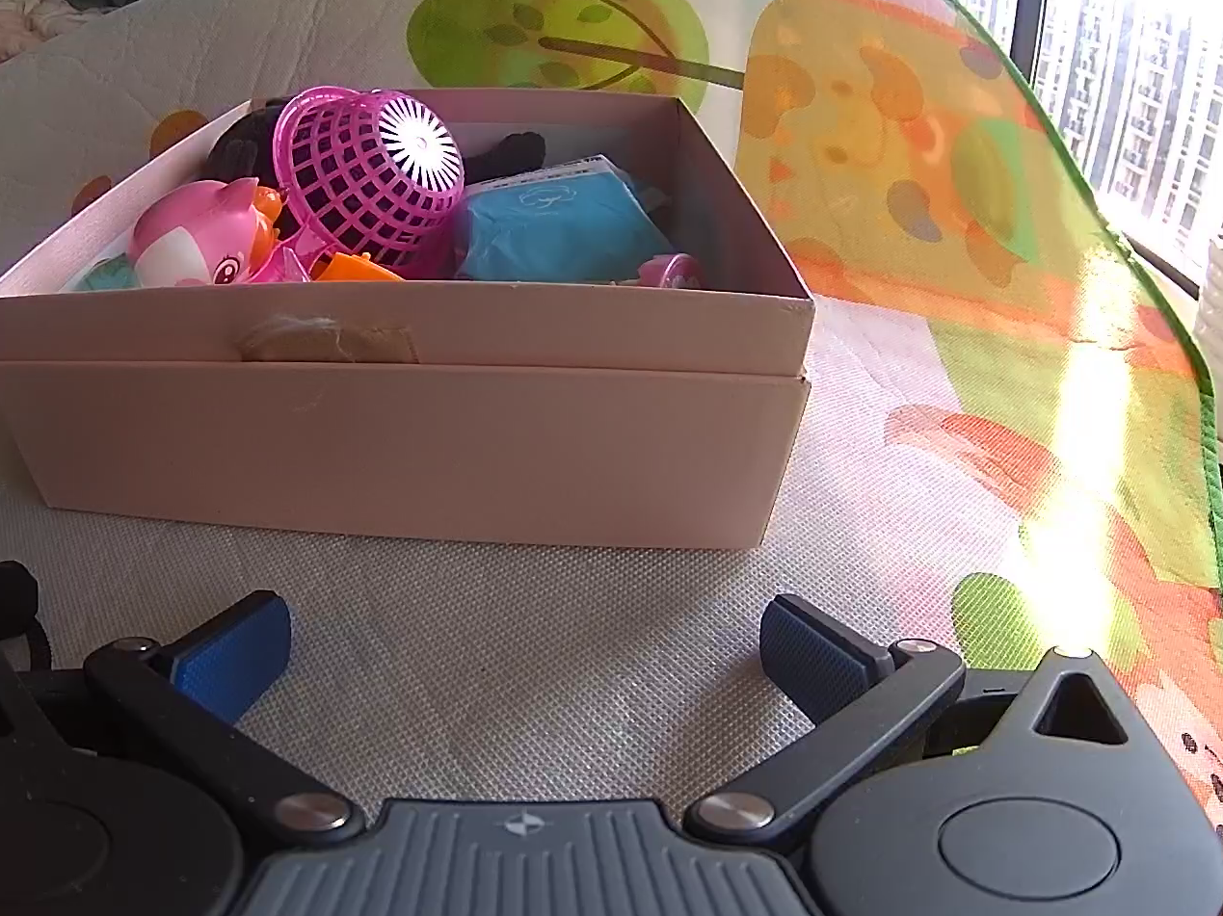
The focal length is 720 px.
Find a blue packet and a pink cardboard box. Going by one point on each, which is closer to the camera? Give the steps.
Blue packet: pixel (570, 222), depth: about 21.3 cm
Pink cardboard box: pixel (398, 409), depth: about 14.7 cm
Depths: 14.7 < 21.3
Answer: pink cardboard box
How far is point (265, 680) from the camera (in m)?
0.127
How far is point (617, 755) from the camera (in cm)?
12.8
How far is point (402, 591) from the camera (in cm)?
16.1
